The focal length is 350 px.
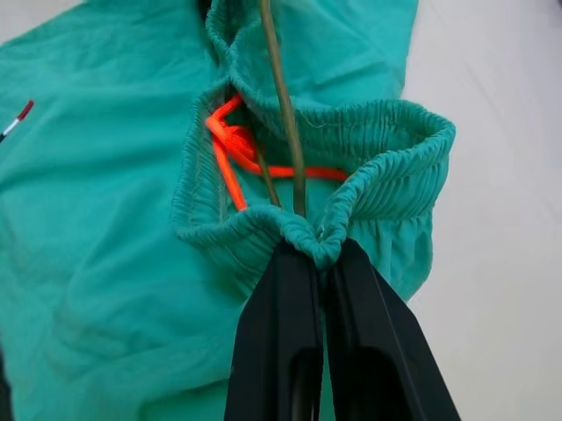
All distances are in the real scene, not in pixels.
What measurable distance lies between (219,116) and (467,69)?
0.27 m

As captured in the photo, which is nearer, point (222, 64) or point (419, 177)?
point (419, 177)

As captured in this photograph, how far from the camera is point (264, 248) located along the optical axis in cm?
10.2

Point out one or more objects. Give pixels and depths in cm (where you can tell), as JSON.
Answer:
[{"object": "waistband", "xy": [386, 149]}, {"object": "orange drawstring", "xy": [232, 149], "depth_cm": 15.9}, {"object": "thin wire hanger", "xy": [286, 113]}]

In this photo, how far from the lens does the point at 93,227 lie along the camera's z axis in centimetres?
16.2

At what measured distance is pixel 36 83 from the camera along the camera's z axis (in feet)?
0.66

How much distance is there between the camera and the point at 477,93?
0.32 m

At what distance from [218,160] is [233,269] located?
0.195ft

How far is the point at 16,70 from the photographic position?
205mm

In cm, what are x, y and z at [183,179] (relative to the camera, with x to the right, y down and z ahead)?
(-4.0, -1.3, 14.9)

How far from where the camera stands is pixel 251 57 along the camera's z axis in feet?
0.58

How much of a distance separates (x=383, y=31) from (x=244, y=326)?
279mm

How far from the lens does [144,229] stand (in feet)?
0.53

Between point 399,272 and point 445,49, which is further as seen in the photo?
point 445,49

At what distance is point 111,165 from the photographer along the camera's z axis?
0.18m

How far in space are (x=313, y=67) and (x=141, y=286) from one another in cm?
16.3

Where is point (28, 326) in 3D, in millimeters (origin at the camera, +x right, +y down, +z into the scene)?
(-107, 50, 148)
